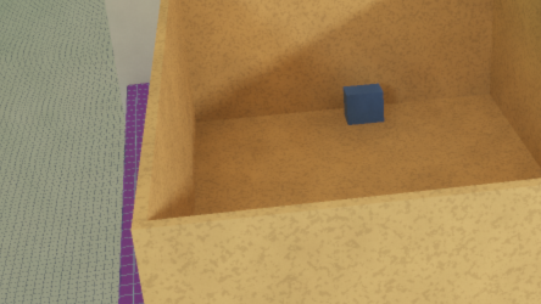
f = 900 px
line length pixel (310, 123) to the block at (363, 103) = 2.9 inches
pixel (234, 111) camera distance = 45.4 inches
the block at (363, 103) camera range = 43.3 inches
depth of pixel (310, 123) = 44.4 inches
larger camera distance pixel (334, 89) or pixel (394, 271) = pixel (334, 89)
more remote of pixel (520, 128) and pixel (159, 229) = pixel (520, 128)
